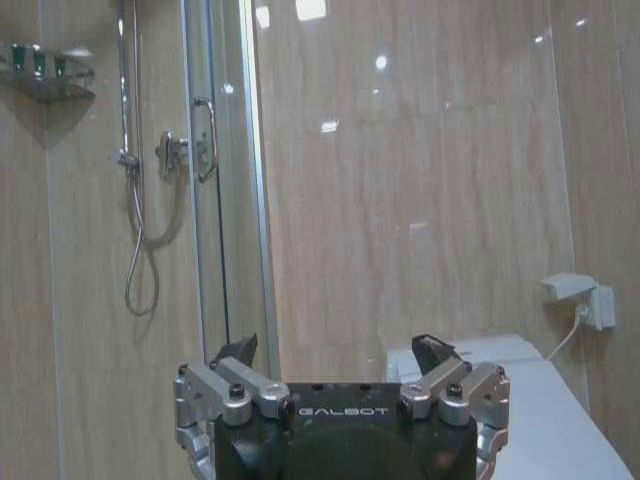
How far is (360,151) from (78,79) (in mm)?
1145

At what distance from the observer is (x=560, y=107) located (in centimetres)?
116.3

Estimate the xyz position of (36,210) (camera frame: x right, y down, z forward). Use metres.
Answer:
(-1.120, -0.090, 1.265)

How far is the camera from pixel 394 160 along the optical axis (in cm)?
120.0

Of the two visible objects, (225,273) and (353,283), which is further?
(353,283)

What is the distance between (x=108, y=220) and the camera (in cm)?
128.1

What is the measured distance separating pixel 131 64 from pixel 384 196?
1.055 metres

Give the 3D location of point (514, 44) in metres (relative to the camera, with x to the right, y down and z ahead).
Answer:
(0.707, -0.544, 1.188)

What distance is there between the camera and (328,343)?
1.153m

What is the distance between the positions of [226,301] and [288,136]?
0.592 m

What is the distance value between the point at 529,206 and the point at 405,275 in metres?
0.478

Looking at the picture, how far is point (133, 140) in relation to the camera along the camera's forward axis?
125.1cm

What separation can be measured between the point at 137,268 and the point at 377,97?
41.10 inches

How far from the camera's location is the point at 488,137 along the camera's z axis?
3.868 ft

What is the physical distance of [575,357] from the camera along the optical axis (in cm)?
107.2

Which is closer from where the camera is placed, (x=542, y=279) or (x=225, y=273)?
(x=225, y=273)

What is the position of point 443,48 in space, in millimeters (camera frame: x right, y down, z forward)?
(450, -540, 1206)

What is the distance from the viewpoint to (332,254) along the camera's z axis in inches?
46.69

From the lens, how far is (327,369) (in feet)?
3.745

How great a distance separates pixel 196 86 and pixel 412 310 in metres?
0.859
